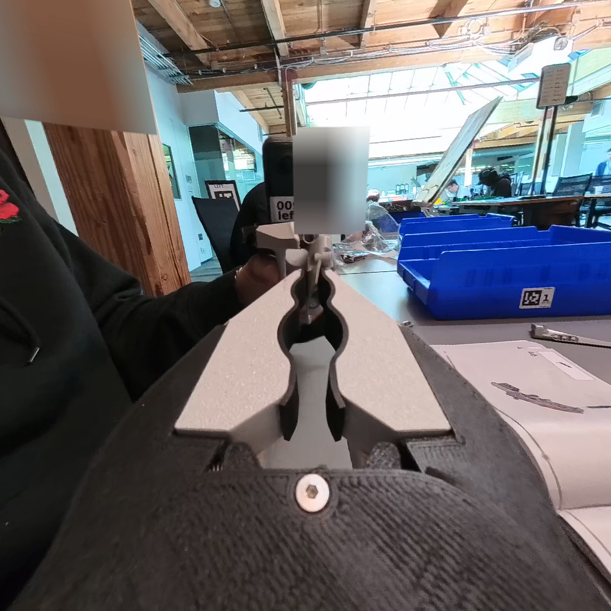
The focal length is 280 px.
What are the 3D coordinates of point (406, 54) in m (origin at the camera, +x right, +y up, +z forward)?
(1.576, 3.898, 4.210)

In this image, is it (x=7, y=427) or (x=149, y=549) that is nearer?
(x=149, y=549)

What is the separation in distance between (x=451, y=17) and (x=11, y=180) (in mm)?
5312

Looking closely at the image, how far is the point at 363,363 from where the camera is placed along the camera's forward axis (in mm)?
81

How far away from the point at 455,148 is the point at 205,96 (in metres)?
5.09

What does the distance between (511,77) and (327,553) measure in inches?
267.24

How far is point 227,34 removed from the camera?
4031mm

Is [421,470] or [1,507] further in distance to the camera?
[1,507]

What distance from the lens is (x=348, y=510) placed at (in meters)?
0.05

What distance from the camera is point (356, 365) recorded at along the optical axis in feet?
0.26

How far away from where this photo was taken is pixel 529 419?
194 millimetres

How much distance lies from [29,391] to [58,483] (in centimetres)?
6.3

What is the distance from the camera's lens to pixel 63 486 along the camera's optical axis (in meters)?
0.18

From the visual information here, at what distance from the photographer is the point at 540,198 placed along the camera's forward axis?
2638 mm

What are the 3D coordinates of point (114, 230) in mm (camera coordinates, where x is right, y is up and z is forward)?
(-451, 178, 673)

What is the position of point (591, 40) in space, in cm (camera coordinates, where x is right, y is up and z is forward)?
(412.4, 380.9, 382.6)

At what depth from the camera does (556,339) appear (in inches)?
12.76

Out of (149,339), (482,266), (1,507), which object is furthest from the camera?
(482,266)

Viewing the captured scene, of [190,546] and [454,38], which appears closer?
[190,546]

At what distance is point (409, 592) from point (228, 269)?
4.526 feet

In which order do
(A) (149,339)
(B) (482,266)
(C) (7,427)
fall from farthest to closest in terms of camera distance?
(B) (482,266)
(A) (149,339)
(C) (7,427)

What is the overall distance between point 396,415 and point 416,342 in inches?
1.12

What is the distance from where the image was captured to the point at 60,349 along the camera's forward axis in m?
0.23
